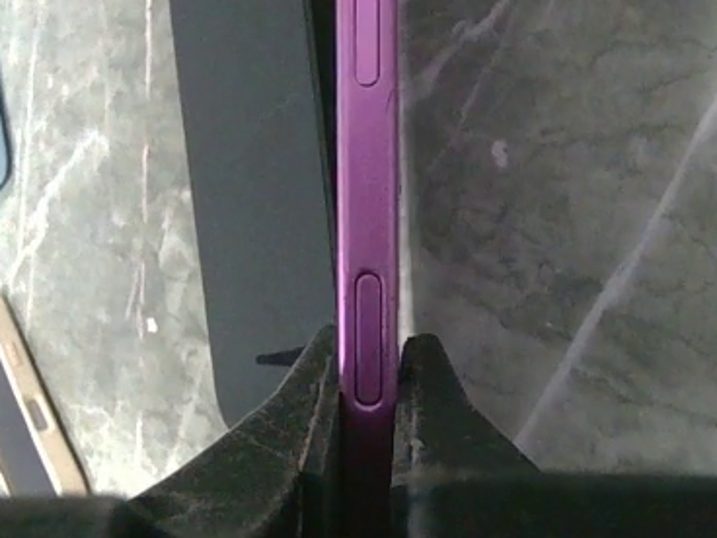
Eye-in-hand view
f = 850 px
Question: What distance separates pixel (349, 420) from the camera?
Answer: 10.5 cm from the camera.

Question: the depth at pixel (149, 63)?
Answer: About 27.7 cm.

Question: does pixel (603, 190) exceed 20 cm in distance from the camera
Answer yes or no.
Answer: no

